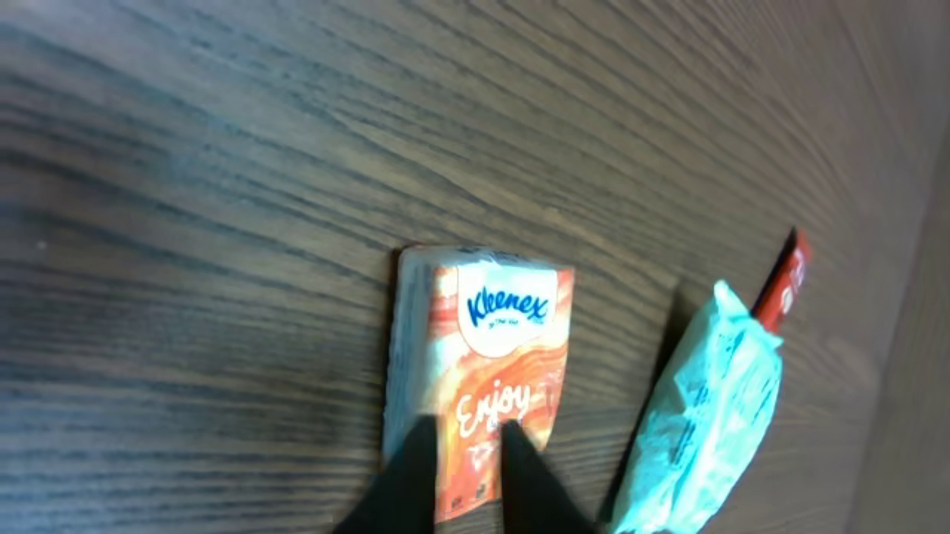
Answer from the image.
Operator: How far is the orange Kleenex tissue pack seen at (x=483, y=334) from the end of the gripper fingers? Report lengths in inches.
Robot: 1.4 inches
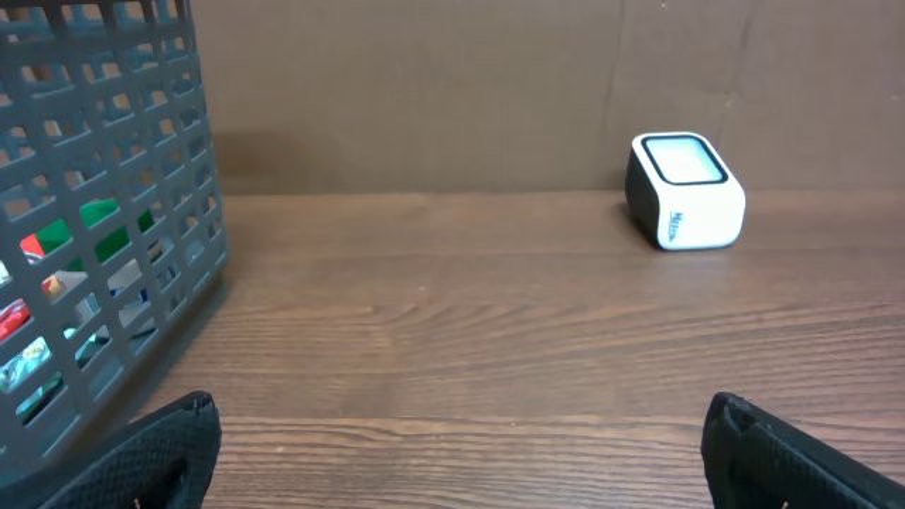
Operator: How far is the scanner from the end of the gripper fingers? Report lengths in inches.
Robot: 16.9 inches
